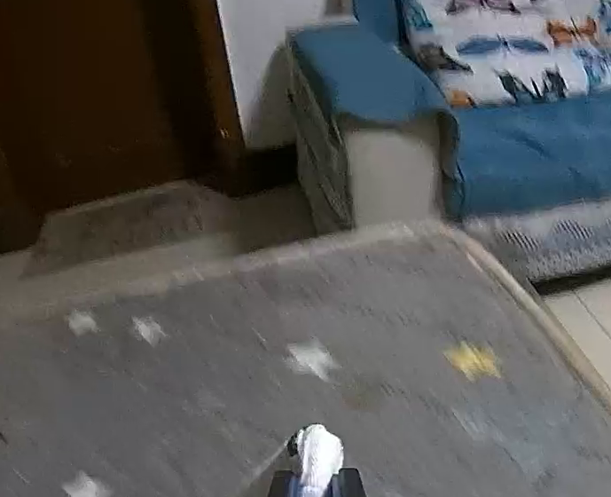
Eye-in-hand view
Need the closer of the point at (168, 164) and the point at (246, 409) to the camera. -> The point at (246, 409) sits closer.
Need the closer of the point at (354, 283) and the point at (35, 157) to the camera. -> The point at (354, 283) sits closer.
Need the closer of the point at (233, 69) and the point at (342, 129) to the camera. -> The point at (342, 129) sits closer.
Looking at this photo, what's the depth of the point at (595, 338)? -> The camera is 132 cm from the point at (595, 338).
